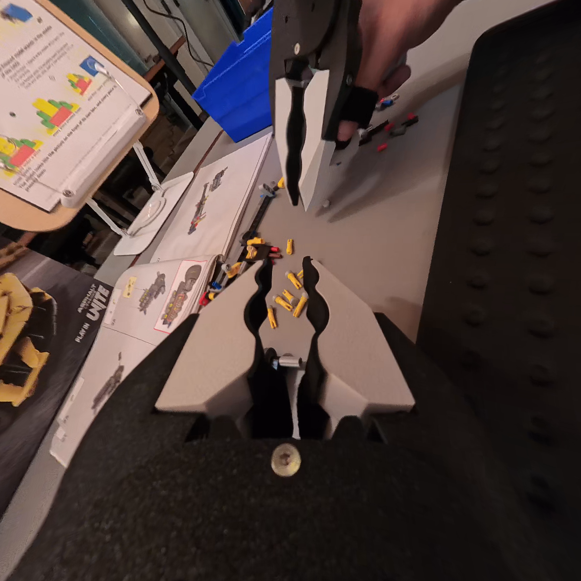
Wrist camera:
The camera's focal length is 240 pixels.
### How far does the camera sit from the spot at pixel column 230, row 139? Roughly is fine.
53 centimeters

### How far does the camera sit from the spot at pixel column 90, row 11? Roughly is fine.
298 centimeters

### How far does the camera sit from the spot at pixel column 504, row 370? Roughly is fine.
11 centimeters

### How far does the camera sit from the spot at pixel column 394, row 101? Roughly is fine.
29 centimeters

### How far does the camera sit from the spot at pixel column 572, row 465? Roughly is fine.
9 centimeters

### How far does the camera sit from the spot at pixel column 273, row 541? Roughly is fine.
4 centimeters

